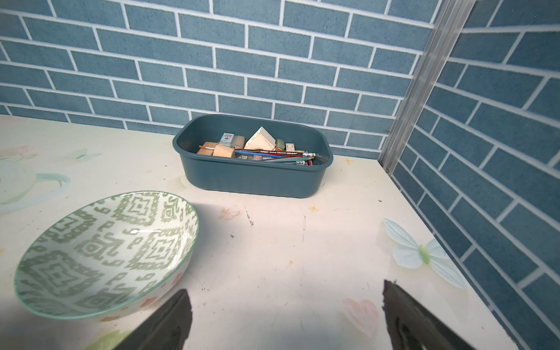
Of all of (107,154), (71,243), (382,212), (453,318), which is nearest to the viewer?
(71,243)

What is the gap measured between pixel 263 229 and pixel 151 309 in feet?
0.652

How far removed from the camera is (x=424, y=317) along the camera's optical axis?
0.068 m

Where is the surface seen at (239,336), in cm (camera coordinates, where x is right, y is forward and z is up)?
(-3.6, 17.1, -13.4)

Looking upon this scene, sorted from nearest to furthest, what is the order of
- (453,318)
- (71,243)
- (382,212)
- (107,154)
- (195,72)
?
(71,243)
(453,318)
(382,212)
(107,154)
(195,72)

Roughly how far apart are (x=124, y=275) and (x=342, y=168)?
39.5 cm

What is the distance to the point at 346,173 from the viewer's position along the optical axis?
0.424 metres

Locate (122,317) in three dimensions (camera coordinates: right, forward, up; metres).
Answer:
(-0.116, 0.144, -0.098)

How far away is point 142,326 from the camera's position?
72 mm

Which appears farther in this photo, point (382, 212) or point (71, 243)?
point (382, 212)

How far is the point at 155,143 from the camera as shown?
0.426 m

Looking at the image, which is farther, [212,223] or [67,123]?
[67,123]

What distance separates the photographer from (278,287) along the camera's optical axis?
211mm

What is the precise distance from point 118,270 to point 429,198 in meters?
0.500

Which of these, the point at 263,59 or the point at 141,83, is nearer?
the point at 263,59

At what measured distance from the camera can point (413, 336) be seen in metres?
0.070

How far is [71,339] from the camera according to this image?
0.157 m

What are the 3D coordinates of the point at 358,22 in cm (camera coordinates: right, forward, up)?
(15.0, 38.1, 27.0)

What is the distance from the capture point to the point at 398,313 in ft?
0.258

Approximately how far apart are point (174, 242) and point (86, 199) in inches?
6.56

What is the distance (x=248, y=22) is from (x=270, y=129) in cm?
18.9

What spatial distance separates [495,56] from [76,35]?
2.440ft

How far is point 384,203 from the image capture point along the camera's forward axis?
0.357 meters
